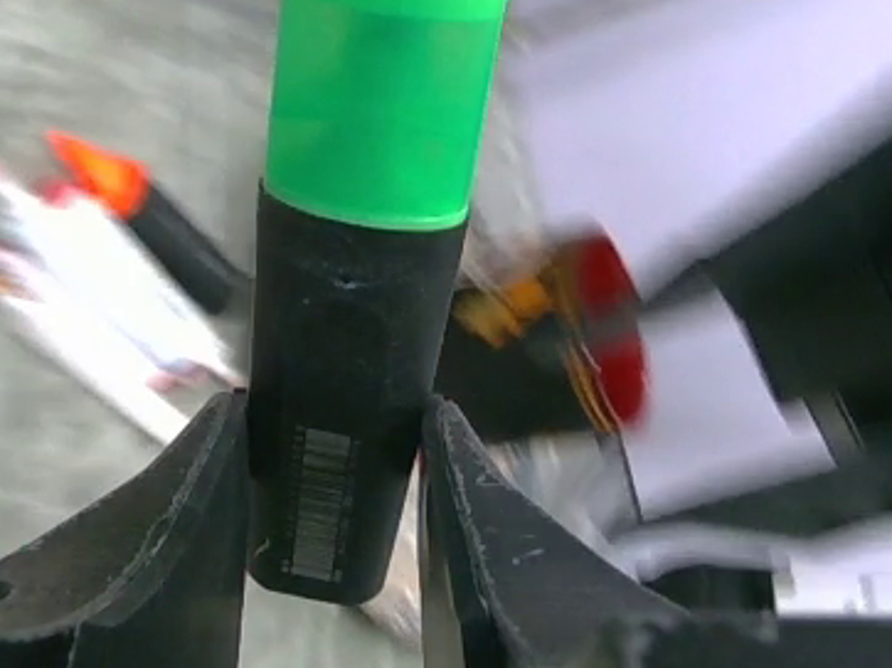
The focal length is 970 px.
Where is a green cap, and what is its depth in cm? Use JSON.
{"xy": [393, 16], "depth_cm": 10.4}
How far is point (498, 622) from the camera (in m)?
0.068
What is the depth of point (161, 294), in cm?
34.9
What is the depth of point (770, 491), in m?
0.237
